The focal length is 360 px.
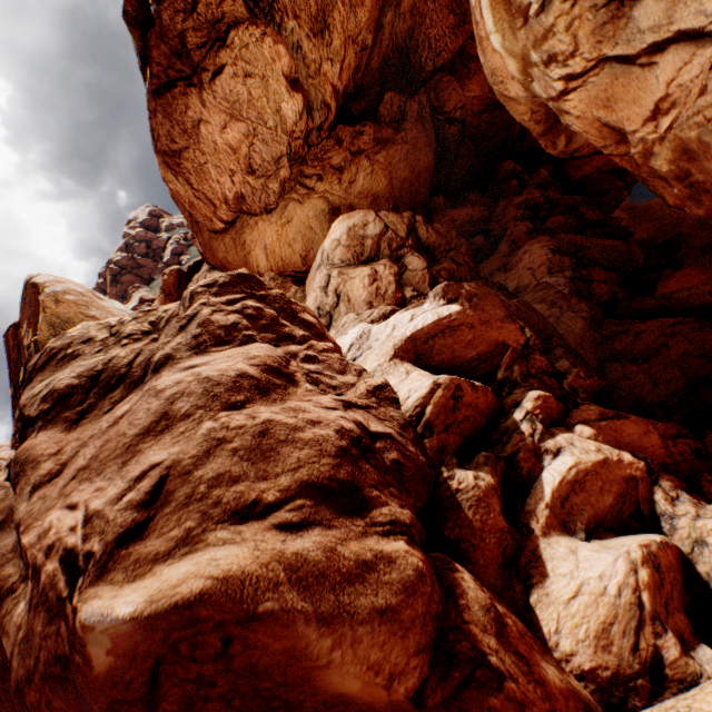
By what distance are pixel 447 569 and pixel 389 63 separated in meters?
33.8

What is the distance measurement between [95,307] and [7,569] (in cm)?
2230

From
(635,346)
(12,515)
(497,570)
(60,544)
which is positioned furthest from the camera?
(635,346)

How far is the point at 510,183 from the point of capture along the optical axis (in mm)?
36500

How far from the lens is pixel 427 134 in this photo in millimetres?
32312

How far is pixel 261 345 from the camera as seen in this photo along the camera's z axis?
12695mm

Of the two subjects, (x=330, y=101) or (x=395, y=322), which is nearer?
(x=395, y=322)

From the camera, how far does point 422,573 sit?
23.2 feet

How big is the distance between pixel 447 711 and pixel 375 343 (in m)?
11.1

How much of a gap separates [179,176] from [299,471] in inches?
1107

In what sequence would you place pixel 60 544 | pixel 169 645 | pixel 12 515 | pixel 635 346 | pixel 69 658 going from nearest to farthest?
pixel 169 645 → pixel 69 658 → pixel 60 544 → pixel 12 515 → pixel 635 346

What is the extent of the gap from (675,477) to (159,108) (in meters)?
34.8

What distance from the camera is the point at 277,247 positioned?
31.2 m

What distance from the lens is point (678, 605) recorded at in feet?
27.0

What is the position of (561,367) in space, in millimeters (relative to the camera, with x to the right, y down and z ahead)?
(8806, 501, 15273)

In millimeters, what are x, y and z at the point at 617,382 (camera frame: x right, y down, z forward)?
(13178, 1315, 17906)

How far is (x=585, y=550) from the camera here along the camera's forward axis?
915 cm

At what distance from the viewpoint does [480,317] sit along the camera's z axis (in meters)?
13.3

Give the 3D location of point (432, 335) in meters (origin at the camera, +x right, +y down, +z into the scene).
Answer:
(2.90, -0.78, 13.53)

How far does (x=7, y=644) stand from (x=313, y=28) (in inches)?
1239

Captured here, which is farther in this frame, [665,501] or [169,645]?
[665,501]

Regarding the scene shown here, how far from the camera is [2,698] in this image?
9852 millimetres

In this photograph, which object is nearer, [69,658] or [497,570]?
[69,658]
